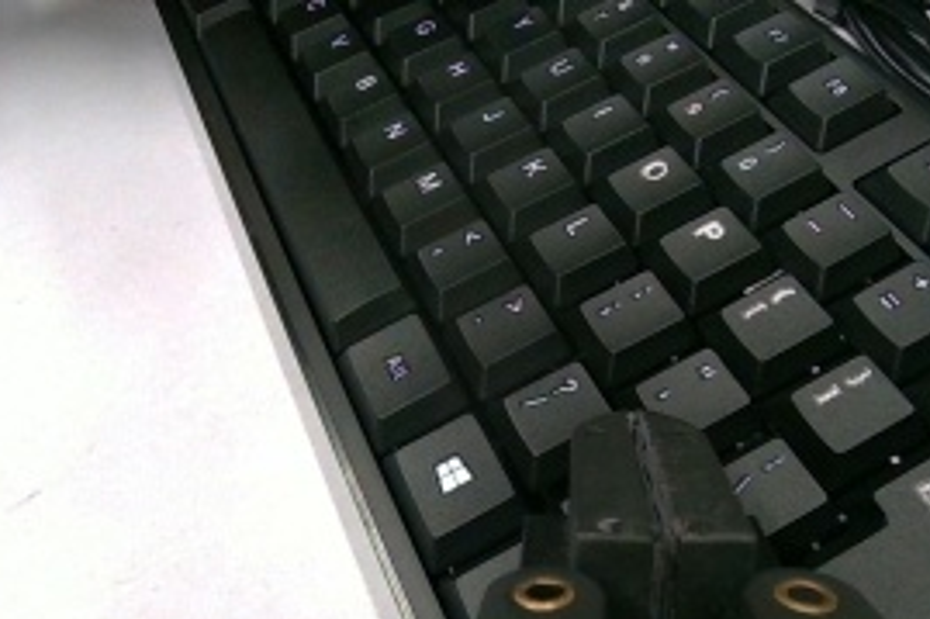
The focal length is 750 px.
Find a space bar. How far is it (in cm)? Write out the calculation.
Position in the image: (340, 264)
Edge pixels: (263, 194), (334, 158)
Apparent span = √((334 - 263)² + (194 - 158)²) = 80 px
Real span ≈ 1.7 cm
Distance = focal length · real span / apparent span = 750 · 1.7 / 80 = 15.9 cm
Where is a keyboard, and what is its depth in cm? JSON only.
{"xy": [610, 205], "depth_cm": 14.2}
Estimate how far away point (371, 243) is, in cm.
14.6
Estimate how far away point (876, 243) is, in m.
0.125
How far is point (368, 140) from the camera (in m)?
0.159
